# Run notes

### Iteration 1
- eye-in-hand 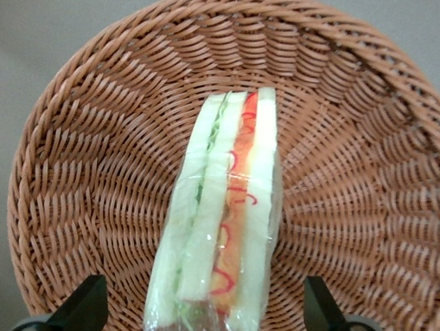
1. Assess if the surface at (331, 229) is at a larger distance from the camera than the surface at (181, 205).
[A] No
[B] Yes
B
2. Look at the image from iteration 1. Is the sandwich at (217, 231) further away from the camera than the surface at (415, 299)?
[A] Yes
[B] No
B
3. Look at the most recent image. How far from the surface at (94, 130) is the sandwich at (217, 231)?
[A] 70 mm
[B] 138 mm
B

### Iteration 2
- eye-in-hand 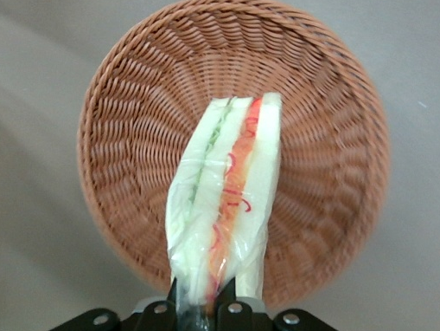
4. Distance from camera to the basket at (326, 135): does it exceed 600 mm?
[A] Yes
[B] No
B

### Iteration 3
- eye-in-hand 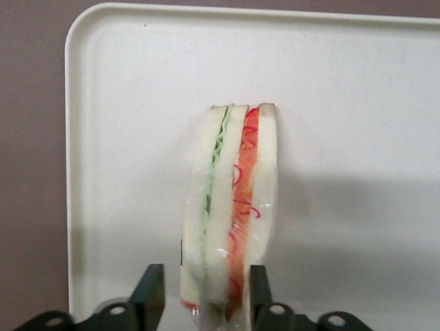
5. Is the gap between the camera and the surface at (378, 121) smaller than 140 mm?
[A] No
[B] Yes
A
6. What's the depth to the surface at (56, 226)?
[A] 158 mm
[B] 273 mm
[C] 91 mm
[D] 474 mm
B
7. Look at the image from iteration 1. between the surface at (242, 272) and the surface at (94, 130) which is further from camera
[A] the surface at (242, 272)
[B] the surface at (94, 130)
B
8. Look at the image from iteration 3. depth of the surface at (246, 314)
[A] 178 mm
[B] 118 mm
A
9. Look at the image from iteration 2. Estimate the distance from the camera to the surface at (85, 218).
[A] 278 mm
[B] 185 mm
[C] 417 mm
C
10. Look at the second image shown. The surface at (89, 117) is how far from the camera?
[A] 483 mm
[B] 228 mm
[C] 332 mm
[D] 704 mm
C
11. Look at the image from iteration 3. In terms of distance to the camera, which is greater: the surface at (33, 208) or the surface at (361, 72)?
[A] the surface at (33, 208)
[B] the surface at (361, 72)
A
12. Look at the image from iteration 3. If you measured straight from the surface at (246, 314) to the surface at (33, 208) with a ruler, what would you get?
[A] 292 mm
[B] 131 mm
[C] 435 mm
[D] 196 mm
D
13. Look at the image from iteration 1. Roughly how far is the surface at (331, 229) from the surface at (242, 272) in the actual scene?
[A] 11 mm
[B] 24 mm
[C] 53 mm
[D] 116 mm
D
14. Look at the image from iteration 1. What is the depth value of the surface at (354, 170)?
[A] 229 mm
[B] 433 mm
A
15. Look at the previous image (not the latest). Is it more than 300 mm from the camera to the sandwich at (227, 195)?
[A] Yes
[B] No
B
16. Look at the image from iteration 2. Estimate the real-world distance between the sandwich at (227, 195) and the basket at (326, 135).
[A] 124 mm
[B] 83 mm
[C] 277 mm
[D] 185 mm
D
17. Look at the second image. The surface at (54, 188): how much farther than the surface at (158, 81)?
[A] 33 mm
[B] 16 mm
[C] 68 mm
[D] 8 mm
C
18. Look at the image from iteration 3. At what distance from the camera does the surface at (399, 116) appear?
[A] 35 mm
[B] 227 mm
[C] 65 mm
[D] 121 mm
B
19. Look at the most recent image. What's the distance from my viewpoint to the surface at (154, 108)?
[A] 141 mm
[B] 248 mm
B
